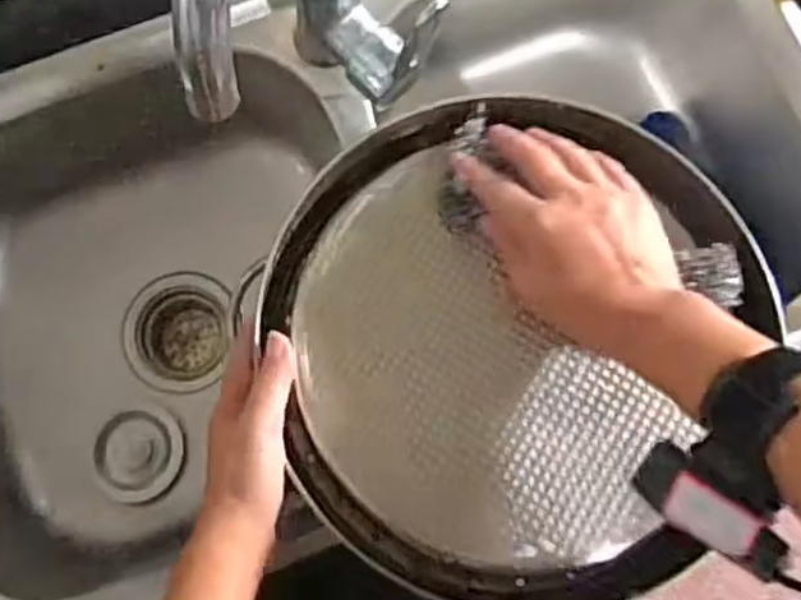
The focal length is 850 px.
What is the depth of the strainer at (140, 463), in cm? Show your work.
Edges: (138, 409), (138, 505)
Physical span ≈ 8.4 cm
Apparent span = 505 − 409 = 96 px
Depth = focal length × physical span ÷ apparent span = 850 × 8.4 ÷ 96 = 74.4 cm
